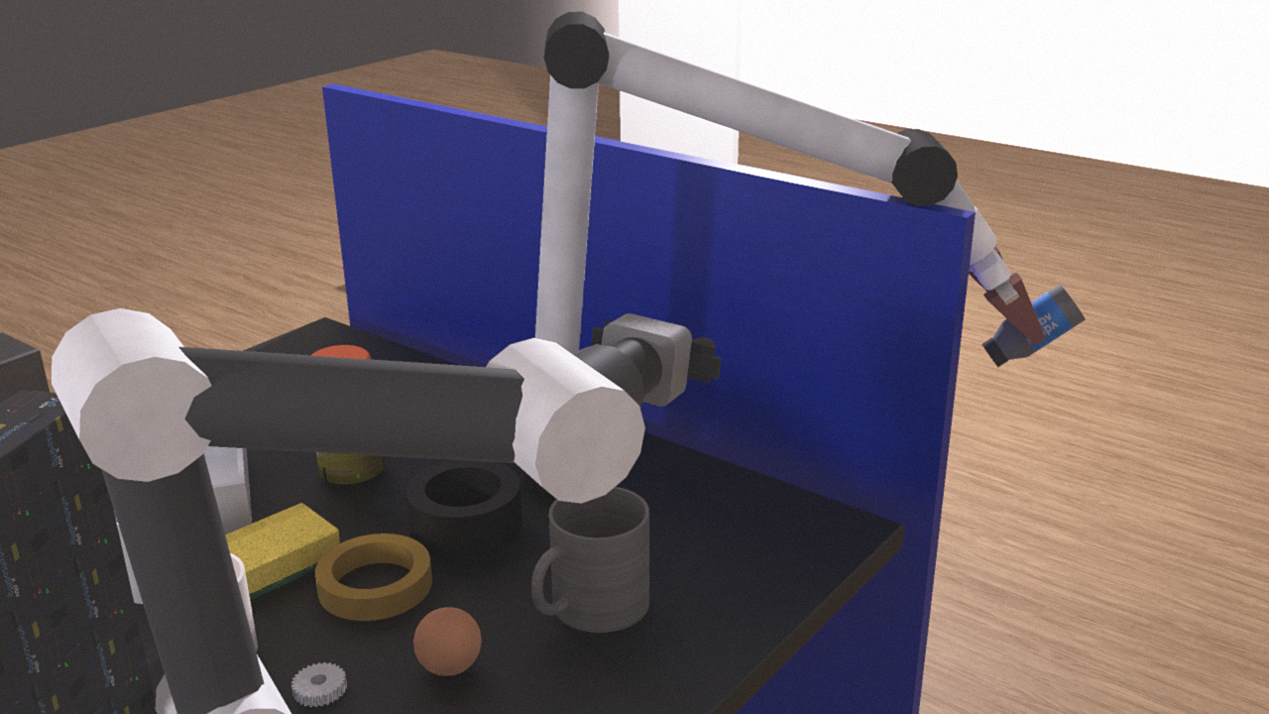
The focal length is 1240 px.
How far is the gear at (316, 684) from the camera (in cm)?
101.0
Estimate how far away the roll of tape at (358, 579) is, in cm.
111.1
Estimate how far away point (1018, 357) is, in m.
1.294
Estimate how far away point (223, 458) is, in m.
1.389
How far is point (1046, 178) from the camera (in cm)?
483.7
